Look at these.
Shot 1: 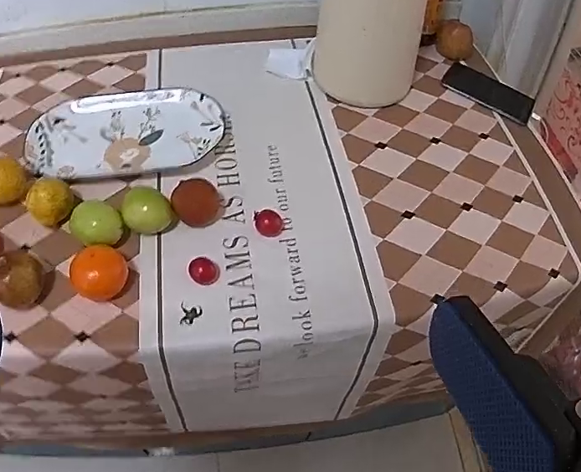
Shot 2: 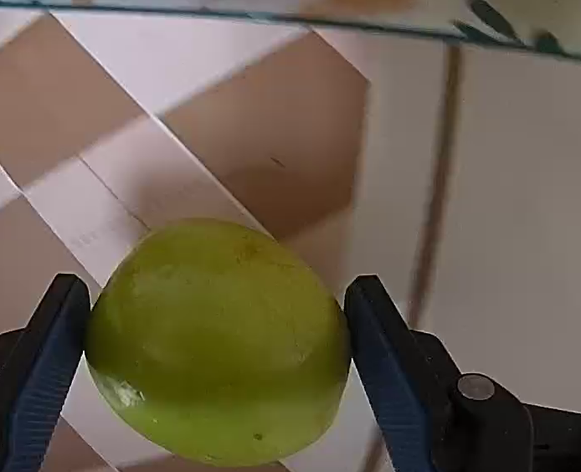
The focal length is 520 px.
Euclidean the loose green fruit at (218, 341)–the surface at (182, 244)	2.2 cm.
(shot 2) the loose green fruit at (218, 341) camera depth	9.5 cm.
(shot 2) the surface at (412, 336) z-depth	9.6 cm.
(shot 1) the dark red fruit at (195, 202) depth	58.5 cm.
